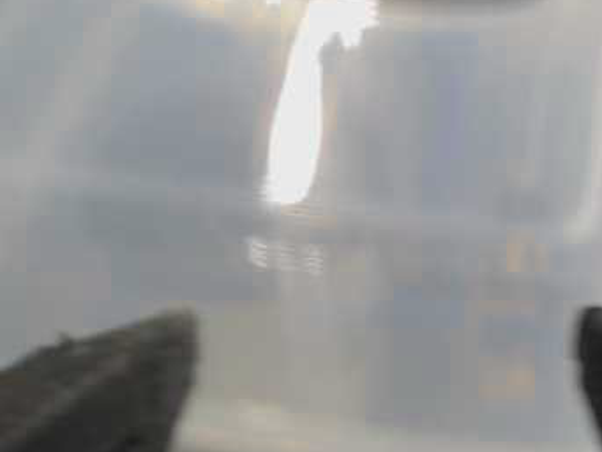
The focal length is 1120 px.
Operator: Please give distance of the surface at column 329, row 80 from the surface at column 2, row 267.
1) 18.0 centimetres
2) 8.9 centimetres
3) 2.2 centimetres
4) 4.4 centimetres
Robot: 1)
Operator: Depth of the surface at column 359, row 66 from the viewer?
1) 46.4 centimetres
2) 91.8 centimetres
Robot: 1)
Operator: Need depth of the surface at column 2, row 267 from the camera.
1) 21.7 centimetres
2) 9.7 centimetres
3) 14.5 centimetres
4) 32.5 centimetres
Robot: 4)
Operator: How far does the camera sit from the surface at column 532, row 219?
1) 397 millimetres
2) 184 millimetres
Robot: 1)
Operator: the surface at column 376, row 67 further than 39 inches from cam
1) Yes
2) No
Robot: 2)
